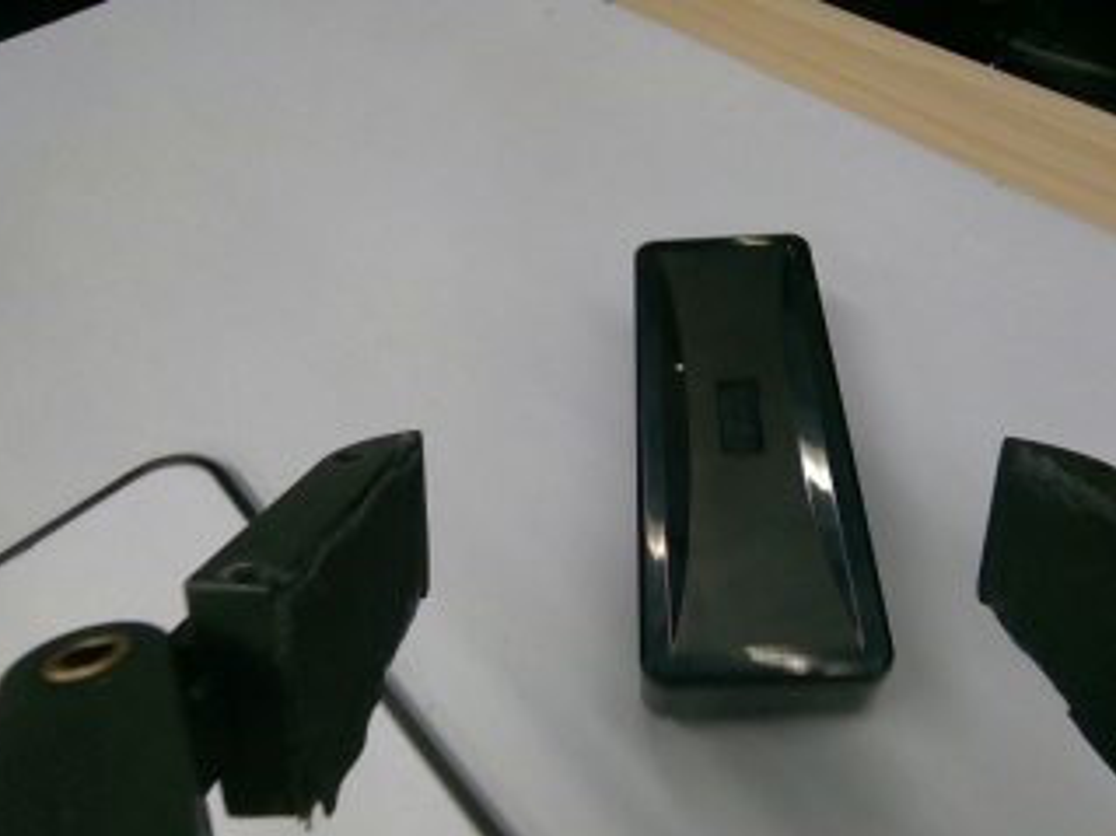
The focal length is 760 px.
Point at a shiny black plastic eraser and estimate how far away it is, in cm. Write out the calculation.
Pixel: (760, 592)
Opposite edges: (637, 478), (854, 469)
Apparent size = √((854 - 637)² + (478 - 469)²) = 217 px
True size ≈ 4.8 cm
Depth = focal length × true size / apparent size = 760 × 4.8 / 217 = 16.8 cm
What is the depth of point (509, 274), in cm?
25.2
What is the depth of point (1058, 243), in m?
0.24
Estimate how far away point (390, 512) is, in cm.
8.2
